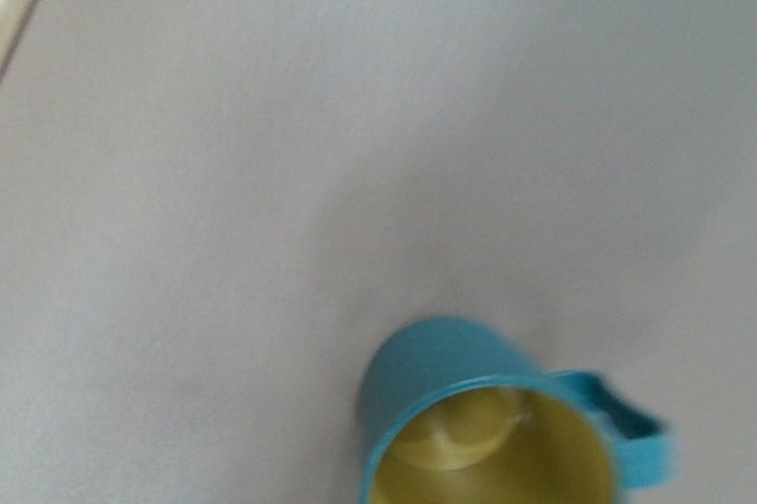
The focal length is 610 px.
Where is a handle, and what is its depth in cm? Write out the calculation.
Pixel: (643, 440)
Edge pixels: (591, 373), (662, 481)
Size in pixels = sqrt((662 - 591)**2 + (481 - 373)**2) = 129 px
Actual size ~ 5.2 cm
Distance from the camera = focal length * actual size / size in pixels = 610 * 5.2 / 129 = 24.6 cm
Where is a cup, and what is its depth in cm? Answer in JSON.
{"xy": [476, 436], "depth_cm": 26.7}
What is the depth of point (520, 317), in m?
0.269
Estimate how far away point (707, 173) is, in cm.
25.9
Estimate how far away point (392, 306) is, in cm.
26.4
